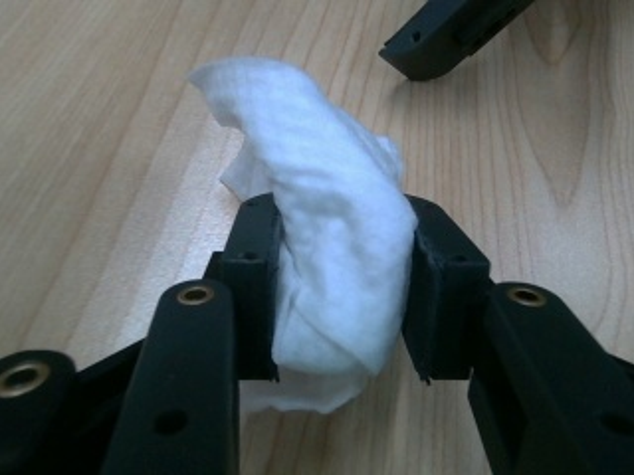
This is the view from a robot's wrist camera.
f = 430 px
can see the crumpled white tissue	Y
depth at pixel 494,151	0.135 m
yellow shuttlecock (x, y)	yellow shuttlecock not found
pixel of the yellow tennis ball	no yellow tennis ball in this image
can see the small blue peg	N
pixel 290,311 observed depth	0.080 m
